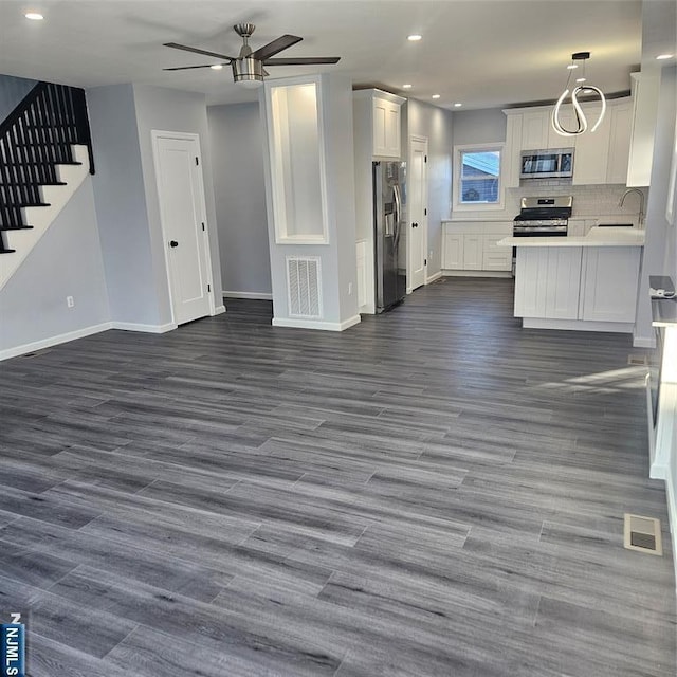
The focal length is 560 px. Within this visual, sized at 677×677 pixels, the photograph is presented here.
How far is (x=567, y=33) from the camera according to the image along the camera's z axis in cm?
448

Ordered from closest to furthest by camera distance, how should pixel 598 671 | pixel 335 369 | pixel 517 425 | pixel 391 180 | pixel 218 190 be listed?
pixel 598 671 → pixel 517 425 → pixel 335 369 → pixel 391 180 → pixel 218 190

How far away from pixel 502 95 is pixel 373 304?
3535 mm

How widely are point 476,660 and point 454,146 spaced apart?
896 cm

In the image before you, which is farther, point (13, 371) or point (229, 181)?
point (229, 181)

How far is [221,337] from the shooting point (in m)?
6.14

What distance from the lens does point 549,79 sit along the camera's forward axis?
659 cm

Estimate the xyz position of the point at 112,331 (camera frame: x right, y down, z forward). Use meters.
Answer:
(-2.65, -0.08, 6.59)

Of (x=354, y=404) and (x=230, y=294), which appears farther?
(x=230, y=294)

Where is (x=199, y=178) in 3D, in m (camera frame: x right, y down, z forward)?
(-1.69, -1.94, 6.81)

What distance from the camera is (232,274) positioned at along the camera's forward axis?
8.43 metres

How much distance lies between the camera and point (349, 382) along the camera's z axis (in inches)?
179

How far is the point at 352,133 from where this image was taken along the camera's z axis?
6.30 m

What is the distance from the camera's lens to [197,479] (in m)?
3.09

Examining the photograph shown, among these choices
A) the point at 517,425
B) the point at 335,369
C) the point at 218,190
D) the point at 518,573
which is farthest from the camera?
the point at 218,190

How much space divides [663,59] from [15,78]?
6504 mm

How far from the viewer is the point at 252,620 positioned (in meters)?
2.05

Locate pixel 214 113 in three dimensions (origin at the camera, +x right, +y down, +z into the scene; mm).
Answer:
(-1755, -3173, 7930)

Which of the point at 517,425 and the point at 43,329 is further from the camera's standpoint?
the point at 43,329

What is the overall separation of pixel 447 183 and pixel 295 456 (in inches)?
289

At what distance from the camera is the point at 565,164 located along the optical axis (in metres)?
8.60

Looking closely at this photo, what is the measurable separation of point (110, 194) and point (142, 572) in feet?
16.5

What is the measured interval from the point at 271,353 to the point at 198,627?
11.6 feet
